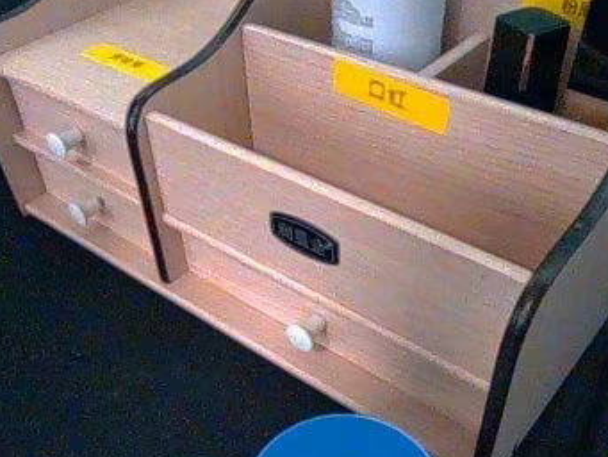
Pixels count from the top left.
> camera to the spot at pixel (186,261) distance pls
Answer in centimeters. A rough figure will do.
Along the camera's viewing axis, the spot at pixel (186,261) is 32cm out.
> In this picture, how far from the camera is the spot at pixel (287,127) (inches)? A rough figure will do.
The camera sees the spot at pixel (287,127) at a depth of 12in.
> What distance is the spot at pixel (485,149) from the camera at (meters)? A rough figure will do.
In camera coordinates, the spot at pixel (485,149) has a depth of 0.25m.
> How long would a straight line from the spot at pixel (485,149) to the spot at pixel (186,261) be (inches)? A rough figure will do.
A string stretched from the spot at pixel (485,149) to the spot at pixel (186,261) would measure 6in.
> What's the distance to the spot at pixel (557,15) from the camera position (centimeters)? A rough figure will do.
Along the camera's viewing axis, the spot at pixel (557,15) is 27cm out.
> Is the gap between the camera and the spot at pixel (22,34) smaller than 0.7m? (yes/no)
yes
